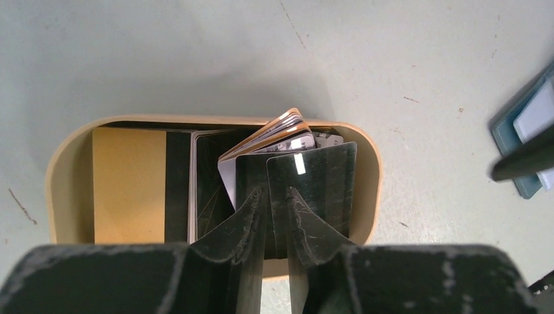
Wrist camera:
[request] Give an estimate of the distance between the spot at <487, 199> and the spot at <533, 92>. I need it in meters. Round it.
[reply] Estimated: 0.11 meters.
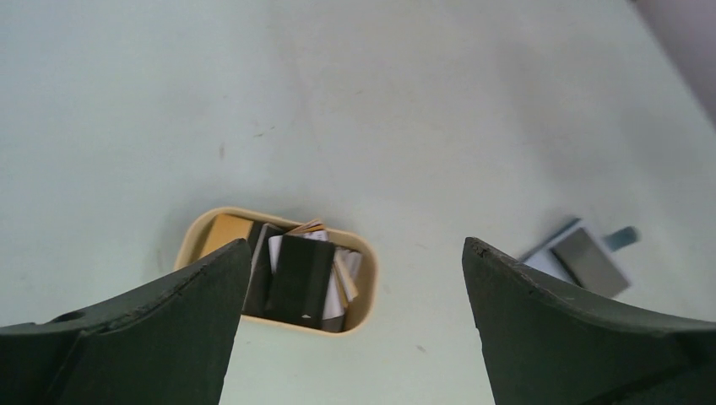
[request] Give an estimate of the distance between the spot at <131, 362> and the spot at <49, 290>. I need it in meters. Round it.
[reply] Estimated: 0.37 meters.
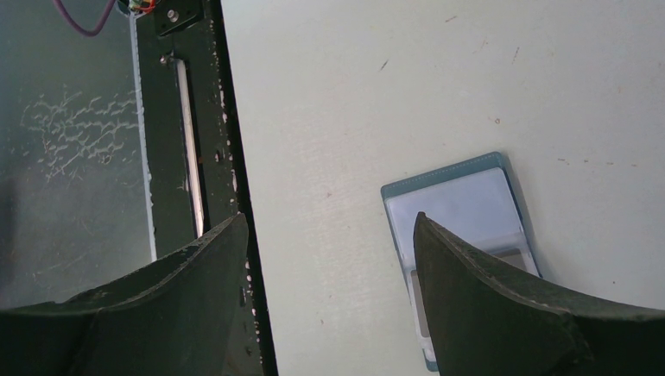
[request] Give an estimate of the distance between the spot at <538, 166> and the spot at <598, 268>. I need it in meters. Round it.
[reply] Estimated: 0.08 meters.
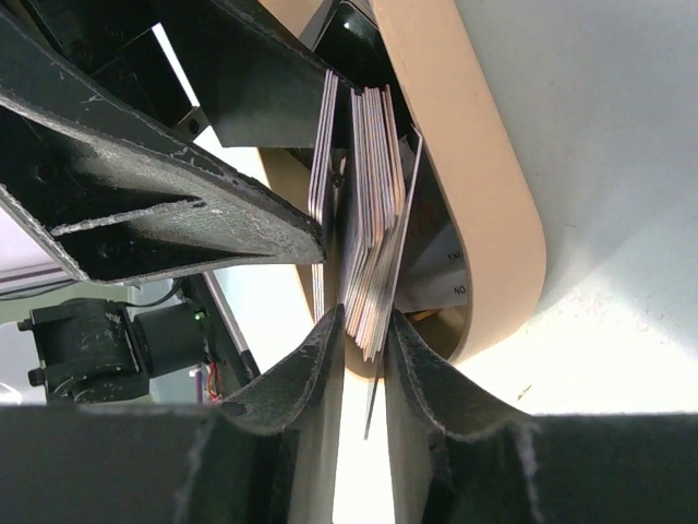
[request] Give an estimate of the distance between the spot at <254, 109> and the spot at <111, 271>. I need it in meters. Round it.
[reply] Estimated: 0.08 meters.
